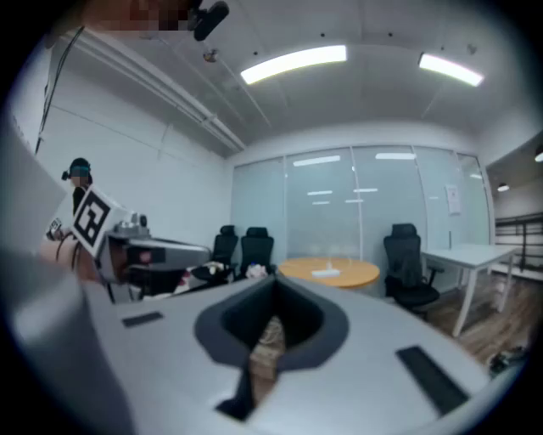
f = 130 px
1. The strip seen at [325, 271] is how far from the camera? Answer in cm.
about 93.5cm
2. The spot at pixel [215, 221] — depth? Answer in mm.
about 2218mm
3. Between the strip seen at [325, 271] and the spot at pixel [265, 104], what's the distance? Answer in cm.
about 307.6cm
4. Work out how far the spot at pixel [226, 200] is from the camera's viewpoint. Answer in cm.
about 239.0cm
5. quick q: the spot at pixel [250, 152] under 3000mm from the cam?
yep
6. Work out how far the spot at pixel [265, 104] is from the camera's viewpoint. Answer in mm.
about 2173mm
